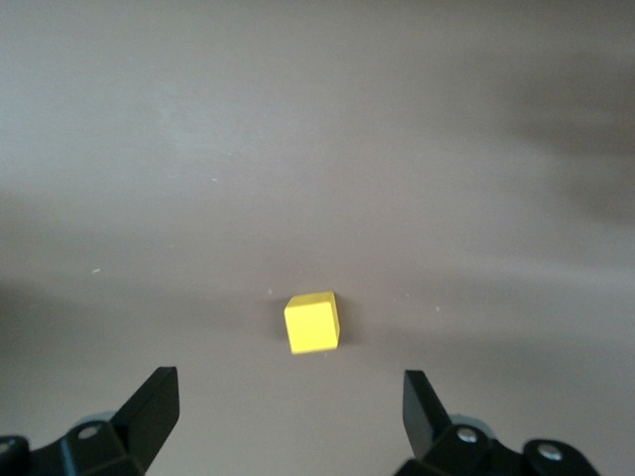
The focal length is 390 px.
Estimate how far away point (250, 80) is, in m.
0.42
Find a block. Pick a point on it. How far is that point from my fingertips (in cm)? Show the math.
Where the fingertips would meet: pixel (294, 379), depth ≈ 16.4 cm
Block: pixel (313, 323), depth ≈ 39.9 cm
Ahead = object depth - fingertip depth = 39.9 - 16.4 = 23.5 cm
Right of the fingertips ≈ 0.4 cm
Down from the fingertips ≈ 2.8 cm
Straight-line distance = √(ahead² + right² + down²) = √(23.5² + 0.4² + 2.8²) = 23.7 cm
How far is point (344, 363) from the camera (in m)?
0.45
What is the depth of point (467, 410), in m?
0.43
